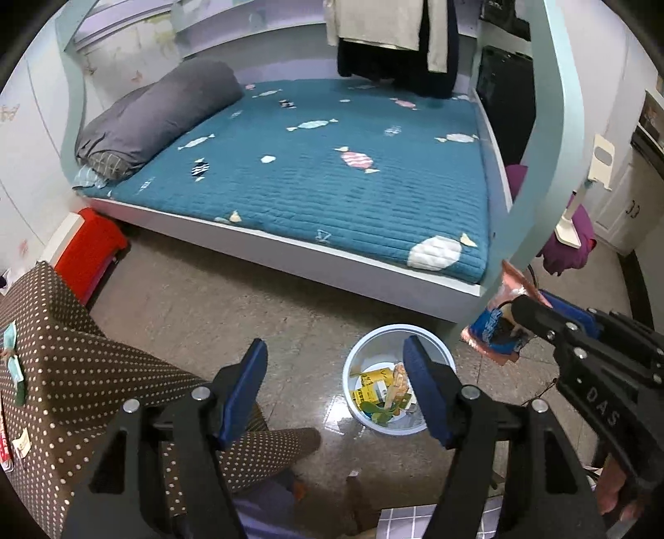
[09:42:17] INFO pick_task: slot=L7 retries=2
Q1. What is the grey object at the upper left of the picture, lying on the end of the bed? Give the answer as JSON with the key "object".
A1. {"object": "pillow"}

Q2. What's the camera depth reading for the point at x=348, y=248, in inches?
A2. 18.9 inches

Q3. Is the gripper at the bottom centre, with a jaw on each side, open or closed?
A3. It is open.

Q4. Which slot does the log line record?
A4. The log line records slot L7.

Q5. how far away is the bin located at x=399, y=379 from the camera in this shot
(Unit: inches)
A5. 26.9 inches

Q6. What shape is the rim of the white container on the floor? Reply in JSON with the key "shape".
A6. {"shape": "round"}

